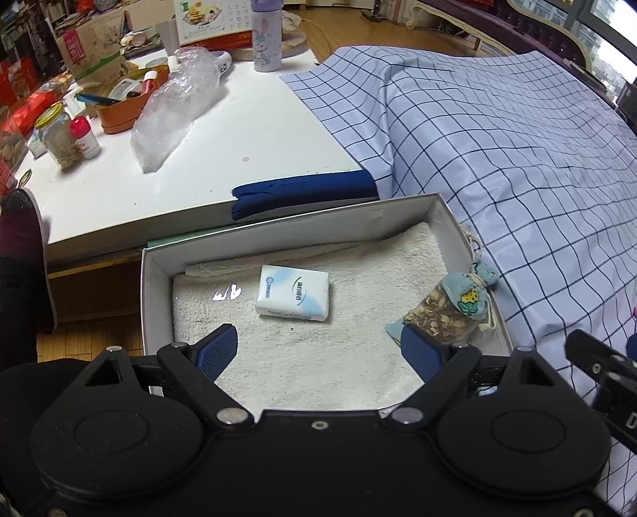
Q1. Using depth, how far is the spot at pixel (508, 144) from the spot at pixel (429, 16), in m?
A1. Approximately 2.224 metres.

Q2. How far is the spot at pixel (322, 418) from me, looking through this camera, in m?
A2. Approximately 0.060 metres.

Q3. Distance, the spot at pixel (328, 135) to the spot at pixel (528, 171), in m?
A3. Approximately 0.295 metres.

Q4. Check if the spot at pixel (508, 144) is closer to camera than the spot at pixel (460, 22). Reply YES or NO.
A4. YES.

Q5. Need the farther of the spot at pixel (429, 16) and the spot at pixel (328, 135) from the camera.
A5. The spot at pixel (429, 16).

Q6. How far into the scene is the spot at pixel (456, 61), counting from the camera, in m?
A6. Approximately 0.516 metres.

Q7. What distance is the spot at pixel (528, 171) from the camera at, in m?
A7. Approximately 0.297 metres.

